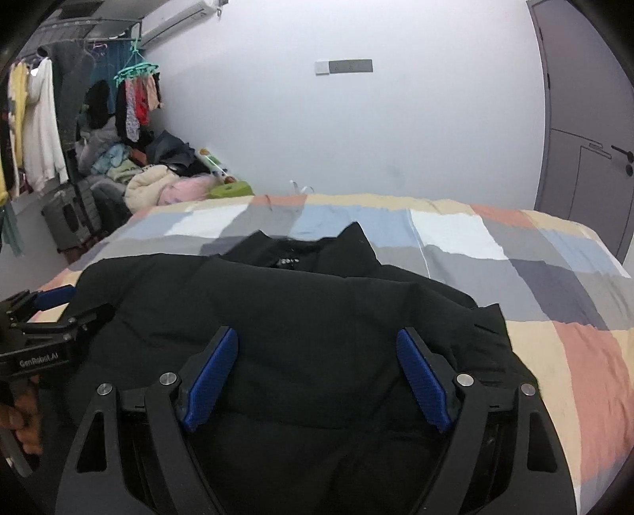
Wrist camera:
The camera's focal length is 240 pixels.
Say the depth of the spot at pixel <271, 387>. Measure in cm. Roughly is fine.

11 cm.

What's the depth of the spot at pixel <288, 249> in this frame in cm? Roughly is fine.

34 cm.

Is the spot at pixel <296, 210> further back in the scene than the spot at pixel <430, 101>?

No.

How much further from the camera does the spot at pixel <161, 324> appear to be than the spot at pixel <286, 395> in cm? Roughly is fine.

3 cm.

